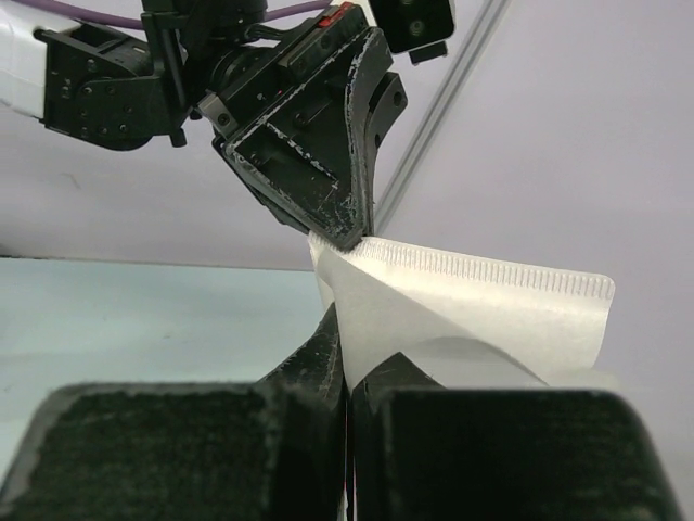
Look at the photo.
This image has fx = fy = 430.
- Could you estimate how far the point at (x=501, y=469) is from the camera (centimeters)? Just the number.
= 3.0
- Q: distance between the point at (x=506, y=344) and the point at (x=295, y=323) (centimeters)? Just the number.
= 66.6
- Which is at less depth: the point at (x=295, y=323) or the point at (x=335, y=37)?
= point at (x=335, y=37)
